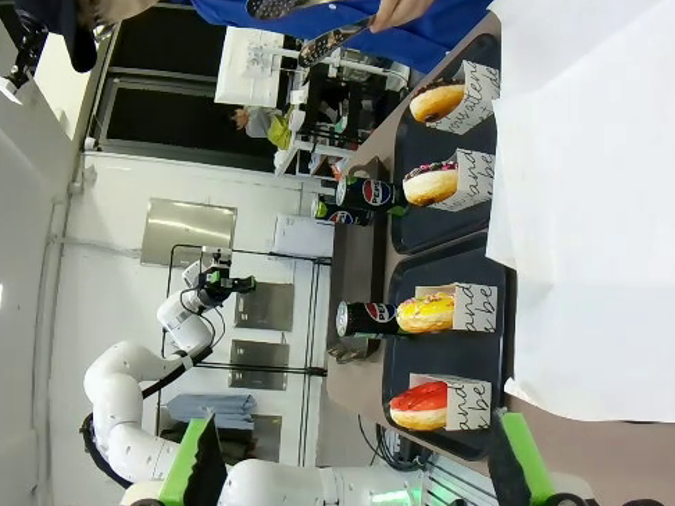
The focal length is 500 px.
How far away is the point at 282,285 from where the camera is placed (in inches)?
152.32

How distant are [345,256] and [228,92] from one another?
2066 mm

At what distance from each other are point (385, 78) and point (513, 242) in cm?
258.9

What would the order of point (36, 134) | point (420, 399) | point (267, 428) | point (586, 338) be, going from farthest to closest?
point (267, 428) → point (36, 134) → point (420, 399) → point (586, 338)

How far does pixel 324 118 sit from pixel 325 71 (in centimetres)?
27.7

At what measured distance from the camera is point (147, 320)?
3.72 meters

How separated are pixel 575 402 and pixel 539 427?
76 millimetres

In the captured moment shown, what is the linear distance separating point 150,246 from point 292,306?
1223 millimetres

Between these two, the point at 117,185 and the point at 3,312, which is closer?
the point at 3,312

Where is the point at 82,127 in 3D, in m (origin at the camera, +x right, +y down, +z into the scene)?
(-2.058, -1.049, 3.645)

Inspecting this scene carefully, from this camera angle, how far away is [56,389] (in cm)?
346.7

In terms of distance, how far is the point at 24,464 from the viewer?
2.92 metres

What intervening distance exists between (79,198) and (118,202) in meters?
0.34

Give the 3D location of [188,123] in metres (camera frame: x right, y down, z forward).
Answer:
(-1.236, -1.092, 3.978)

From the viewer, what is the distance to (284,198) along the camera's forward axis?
4.07m

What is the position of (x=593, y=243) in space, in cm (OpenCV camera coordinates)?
(21.2, -1.0, 38.0)

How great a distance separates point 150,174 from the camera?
385.7 cm

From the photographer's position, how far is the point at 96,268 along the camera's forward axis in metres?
3.67

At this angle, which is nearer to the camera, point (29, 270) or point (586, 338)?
point (586, 338)

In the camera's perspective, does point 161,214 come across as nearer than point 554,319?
No

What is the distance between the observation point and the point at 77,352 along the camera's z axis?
3.55 metres

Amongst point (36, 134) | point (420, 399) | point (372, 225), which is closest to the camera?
point (420, 399)

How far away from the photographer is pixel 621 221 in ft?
1.15
